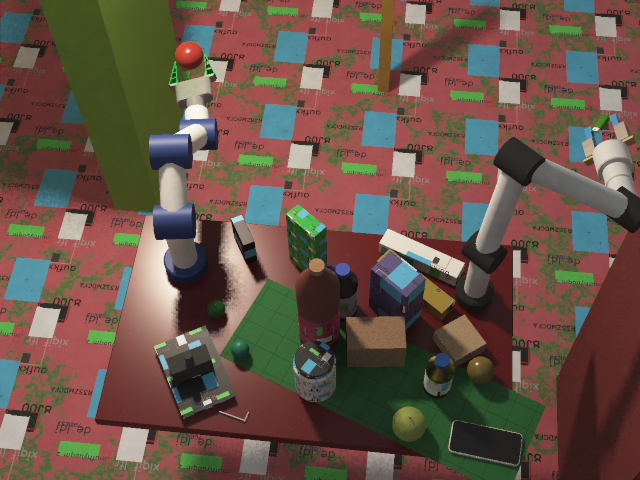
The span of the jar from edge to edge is 8 centimeters.
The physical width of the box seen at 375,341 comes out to 12 centimeters.
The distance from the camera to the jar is 186 centimeters.
